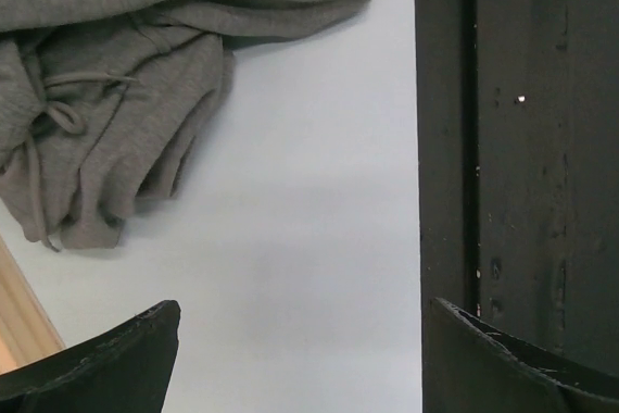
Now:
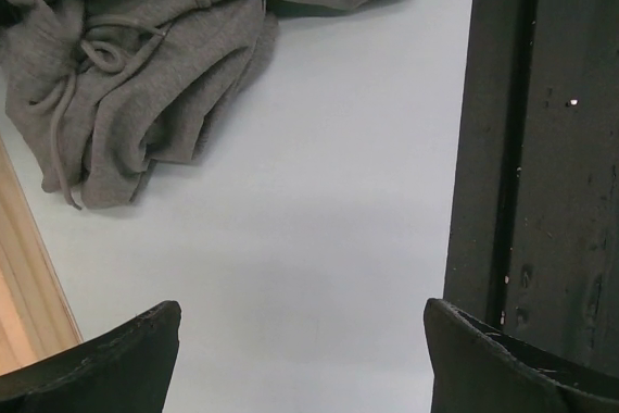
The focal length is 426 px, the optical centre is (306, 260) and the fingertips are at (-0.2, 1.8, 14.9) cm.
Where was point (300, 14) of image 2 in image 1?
[253, 44]
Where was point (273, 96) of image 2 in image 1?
[237, 122]
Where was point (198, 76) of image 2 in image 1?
[177, 127]
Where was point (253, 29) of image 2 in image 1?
[217, 71]
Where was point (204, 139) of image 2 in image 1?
[179, 177]
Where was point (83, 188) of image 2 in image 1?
[64, 235]
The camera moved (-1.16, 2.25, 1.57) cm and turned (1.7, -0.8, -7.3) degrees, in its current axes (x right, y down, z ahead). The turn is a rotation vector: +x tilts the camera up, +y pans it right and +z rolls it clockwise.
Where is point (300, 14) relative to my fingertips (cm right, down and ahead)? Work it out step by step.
In image 1: (253, 44)
Lens distortion: small
Without the rotation = (253, 44) rotated by (-1.7, 0.8, 7.3) degrees = (286, 55)
Disparity in y = 55 − 14 = 41 px
Pixels from centre = 55 − 260 = -205 px
Depth = (focal length × move down − pixels from centre × move ahead) / disparity = (426 × 2.25 − (-205) × 1.57) / 41 = (958.5 − (-321.85)) / 41 = 1280.35 / 41 = 31.2 cm
Right of the camera ≈ -0.5 cm
Down from the camera ≈ -18.2 cm
From the fingertips = (right, down, depth) − fingertips = (-0.5, -18.2, 31.2) − (-0.2, 1.8, 14.9) = (-0.3, -20.0, 16.3) cm
If I closed now, would that point be between the fingertips? no
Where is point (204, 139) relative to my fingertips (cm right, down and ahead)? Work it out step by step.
In image 1: (179, 177)
Lens distortion: small
Without the rotation = (179, 177) rotated by (-1.7, 0.8, 7.3) degrees = (197, 175)
Disparity in y = 175 − 139 = 36 px
Pixels from centre = 175 − 260 = -85 px
Depth = (focal length × move down − pixels from centre × move ahead) / disparity = (426 × 2.25 − (-85) × 1.57) / 36 = (958.5 − (-133.45)) / 36 = 1091.95 / 36 = 30.3 cm
Right of the camera = (x − centre x) × depth / focal length = (204 − 306) × 30.3 / 426 = -7.3 cm
Down from the camera = (y − centre y) × depth / focal length = (139 − 260) × 30.3 / 426 = -8.6 cm
From the fingertips = (right, down, depth) − fingertips = (-7.3, -8.6, 30.3) − (-0.2, 1.8, 14.9) = (-7.1, -10.4, 15.4) cm
If I closed now, would that point be between the fingertips? no
